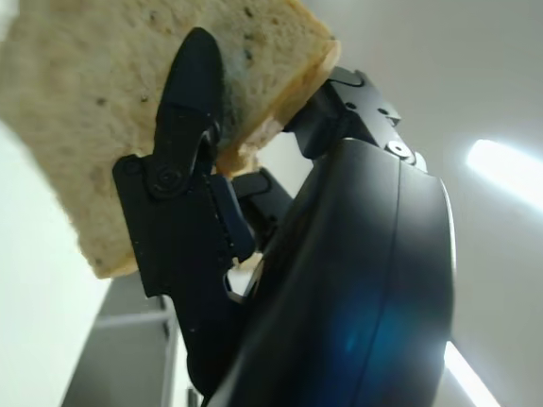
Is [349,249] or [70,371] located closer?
[349,249]

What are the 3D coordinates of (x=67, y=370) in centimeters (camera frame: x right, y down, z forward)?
(-31.4, 25.8, 41.5)

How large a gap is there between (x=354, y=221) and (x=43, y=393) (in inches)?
19.90

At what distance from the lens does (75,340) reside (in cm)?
44.1

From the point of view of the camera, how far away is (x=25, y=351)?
0.33 m

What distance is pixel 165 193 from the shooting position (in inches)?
2.93

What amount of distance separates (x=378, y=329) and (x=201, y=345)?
41 mm

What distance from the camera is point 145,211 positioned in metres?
0.07

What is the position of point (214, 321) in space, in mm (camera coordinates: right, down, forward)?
(-14, 29, 70)

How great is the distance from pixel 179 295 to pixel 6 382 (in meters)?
0.40

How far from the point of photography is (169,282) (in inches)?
2.81

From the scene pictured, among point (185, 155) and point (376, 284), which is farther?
point (185, 155)

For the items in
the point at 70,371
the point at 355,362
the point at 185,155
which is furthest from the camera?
the point at 70,371

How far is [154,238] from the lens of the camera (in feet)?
0.24

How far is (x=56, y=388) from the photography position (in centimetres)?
38.4

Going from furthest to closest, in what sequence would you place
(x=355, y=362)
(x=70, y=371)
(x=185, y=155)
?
(x=70, y=371) → (x=185, y=155) → (x=355, y=362)

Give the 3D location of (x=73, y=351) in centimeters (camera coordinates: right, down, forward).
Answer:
(-31.7, 23.8, 43.3)

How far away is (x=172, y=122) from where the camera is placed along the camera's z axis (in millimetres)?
80

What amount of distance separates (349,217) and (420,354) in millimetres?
29

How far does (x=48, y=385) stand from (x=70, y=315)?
99 millimetres

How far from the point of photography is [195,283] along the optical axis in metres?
0.07
